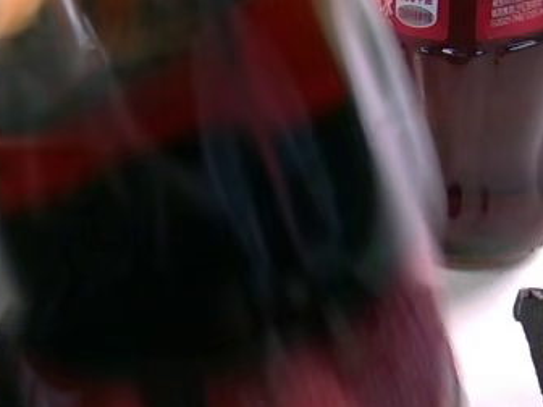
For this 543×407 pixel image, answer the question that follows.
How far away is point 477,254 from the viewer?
7.20 inches

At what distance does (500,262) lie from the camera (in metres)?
0.18

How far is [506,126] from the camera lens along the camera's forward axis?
0.543 feet

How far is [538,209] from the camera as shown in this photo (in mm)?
180

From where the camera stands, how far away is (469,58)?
0.498ft

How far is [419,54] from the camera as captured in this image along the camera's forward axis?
0.15 m

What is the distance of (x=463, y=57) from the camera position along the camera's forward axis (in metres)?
0.15

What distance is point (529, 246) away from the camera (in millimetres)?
183

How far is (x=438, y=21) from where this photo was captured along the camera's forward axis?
147mm
